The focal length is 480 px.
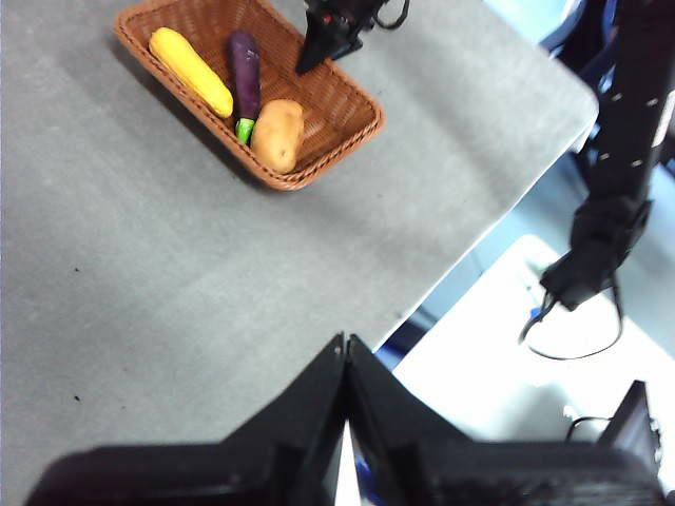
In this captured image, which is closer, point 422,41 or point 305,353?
point 305,353

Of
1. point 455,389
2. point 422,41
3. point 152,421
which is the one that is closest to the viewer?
point 152,421

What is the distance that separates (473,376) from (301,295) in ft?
0.69

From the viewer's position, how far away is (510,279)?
61.4cm

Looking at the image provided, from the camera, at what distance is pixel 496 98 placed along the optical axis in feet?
2.55

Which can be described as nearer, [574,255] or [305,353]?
[305,353]

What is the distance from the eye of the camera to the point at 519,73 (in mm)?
827

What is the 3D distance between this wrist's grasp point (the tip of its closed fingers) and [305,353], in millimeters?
366

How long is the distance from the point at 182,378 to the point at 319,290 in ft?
0.54

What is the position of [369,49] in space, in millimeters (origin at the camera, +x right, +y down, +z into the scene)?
(37, -315, 738)

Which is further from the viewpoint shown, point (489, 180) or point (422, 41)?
point (422, 41)

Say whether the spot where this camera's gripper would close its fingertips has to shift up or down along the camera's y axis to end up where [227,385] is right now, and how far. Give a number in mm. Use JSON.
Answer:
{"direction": "down", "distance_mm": 97}

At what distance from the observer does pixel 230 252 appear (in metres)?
0.52

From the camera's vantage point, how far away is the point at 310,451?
78 mm

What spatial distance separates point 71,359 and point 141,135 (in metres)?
0.26

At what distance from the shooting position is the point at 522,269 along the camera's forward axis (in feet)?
2.06

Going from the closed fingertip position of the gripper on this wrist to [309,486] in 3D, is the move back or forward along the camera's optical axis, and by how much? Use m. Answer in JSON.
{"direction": "back", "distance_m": 0.055}

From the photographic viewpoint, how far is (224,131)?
1.672 feet

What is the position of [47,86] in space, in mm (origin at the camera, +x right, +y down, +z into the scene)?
(-336, -189, 543)

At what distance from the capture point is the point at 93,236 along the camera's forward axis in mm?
479

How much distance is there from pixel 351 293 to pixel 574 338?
0.937 feet

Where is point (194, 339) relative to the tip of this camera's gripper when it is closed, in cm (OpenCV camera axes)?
(-14.5, 5.6, 32.9)

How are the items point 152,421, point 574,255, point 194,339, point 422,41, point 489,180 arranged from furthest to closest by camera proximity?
point 422,41 → point 489,180 → point 574,255 → point 194,339 → point 152,421

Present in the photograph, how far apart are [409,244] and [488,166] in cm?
20.6

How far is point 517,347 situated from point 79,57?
0.62 metres

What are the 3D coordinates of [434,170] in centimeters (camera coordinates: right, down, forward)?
(12.3, -11.6, 66.4)

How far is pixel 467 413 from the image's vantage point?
0.51 meters
